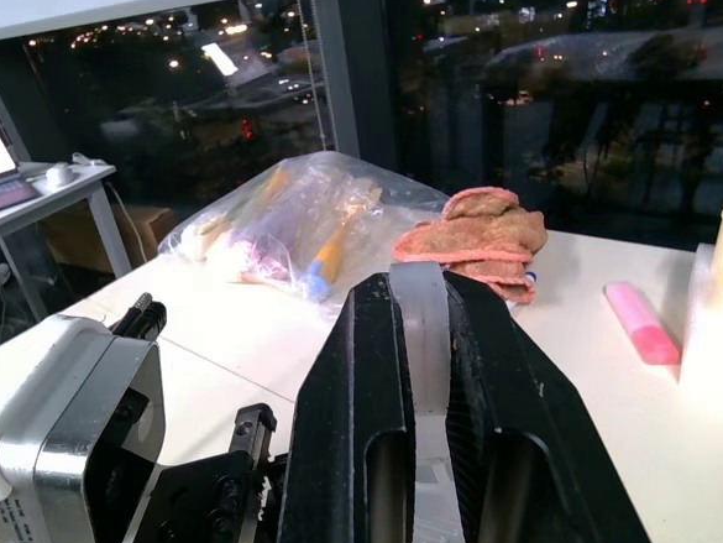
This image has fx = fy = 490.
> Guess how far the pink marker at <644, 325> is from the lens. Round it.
I'd estimate 18in.
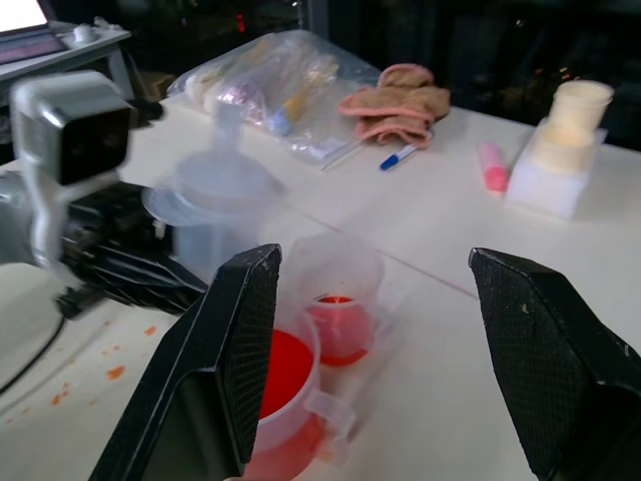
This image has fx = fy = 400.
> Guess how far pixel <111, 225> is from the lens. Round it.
I'd estimate 8in.
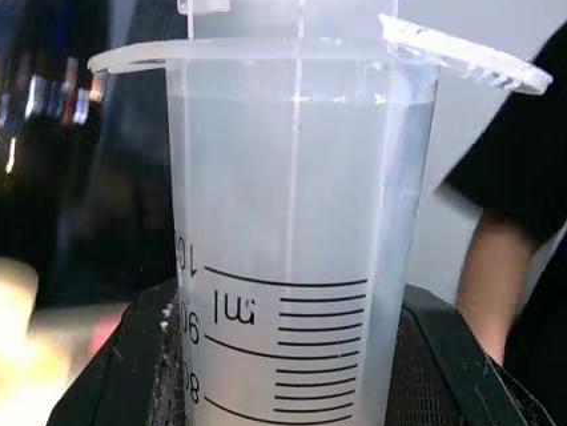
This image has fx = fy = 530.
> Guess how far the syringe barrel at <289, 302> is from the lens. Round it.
I'd estimate 3in.
